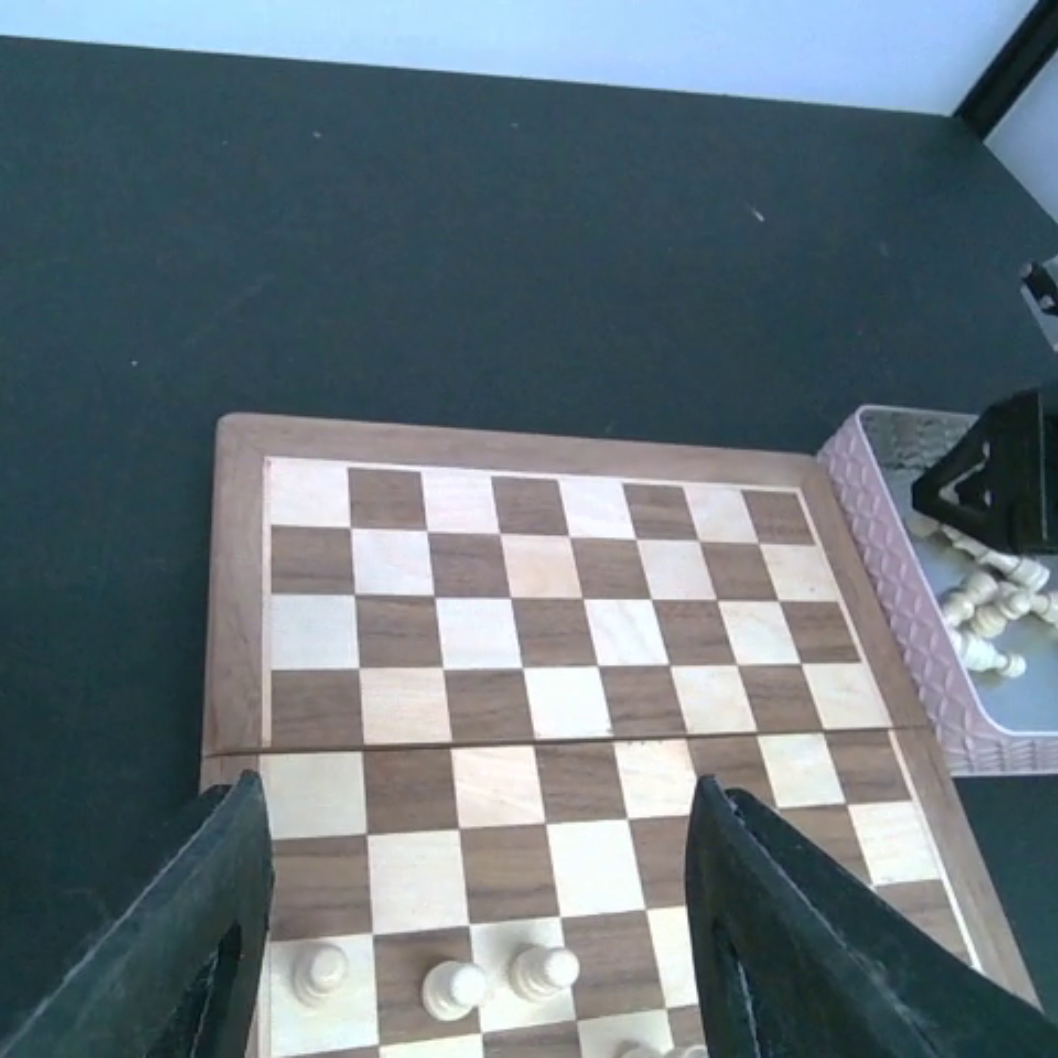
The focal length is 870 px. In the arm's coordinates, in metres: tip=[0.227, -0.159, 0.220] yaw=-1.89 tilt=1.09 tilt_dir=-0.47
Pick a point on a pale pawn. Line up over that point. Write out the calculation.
Pale pawn: pixel (545, 970)
Where the gripper would land: (304, 1024)
Error right in the image ≈ 0.064 m
Error up in the image ≈ 0.014 m
Image right, in the arm's axes = (cos(yaw), sin(yaw)) = (cos(-1.89), sin(-1.89)) = (-0.314, -0.949)
Image up, in the arm's axes = (-sin(yaw), cos(yaw)) = (0.949, -0.314)
Move = error right × image right + error up × image up = 0.064 × (-0.314, -0.949) + 0.014 × (0.949, -0.314) = (-0.007, -0.065) m
Goal = tip + move = (0.227, -0.159) + (-0.007, -0.065) = (0.220, -0.224) m
Distance to move = √((-0.007)² + (-0.065)²) = 0.065 m
Lined up already (within 0.02 m)? 0.065 ≥ 0.02, so no
